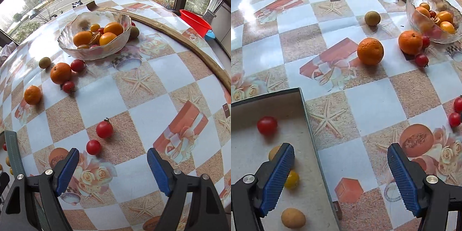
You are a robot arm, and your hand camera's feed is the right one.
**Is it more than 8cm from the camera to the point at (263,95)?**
yes

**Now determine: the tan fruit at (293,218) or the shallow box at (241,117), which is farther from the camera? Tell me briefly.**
The shallow box, by depth.

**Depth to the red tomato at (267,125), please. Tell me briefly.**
Approximately 17.4cm.

